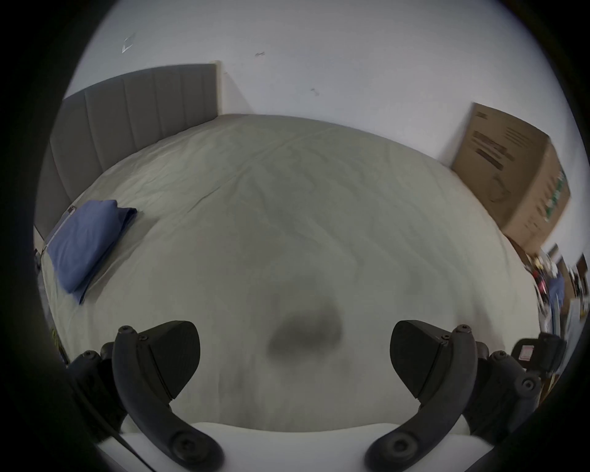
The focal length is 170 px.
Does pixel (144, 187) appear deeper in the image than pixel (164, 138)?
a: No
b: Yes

a

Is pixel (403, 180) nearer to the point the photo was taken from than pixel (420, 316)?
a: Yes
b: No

b

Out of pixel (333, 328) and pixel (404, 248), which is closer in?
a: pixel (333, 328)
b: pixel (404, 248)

a

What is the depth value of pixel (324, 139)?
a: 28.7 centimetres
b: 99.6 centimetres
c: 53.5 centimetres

c

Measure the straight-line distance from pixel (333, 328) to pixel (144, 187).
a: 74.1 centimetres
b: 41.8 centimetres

b

